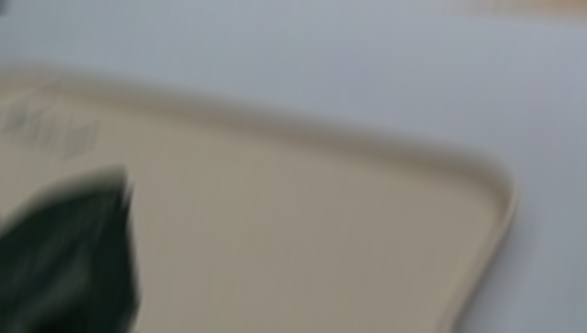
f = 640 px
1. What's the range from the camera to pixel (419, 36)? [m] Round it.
around 0.46 m
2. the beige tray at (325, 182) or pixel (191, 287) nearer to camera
pixel (191, 287)
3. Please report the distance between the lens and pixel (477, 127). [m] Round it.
around 0.34 m
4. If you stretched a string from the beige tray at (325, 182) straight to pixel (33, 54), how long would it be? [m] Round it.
around 0.32 m
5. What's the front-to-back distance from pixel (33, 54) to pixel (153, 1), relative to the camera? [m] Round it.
around 0.08 m
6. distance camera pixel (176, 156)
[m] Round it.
around 0.35 m
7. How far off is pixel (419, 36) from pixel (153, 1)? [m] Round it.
around 0.27 m
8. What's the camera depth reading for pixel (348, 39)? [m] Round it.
around 0.47 m
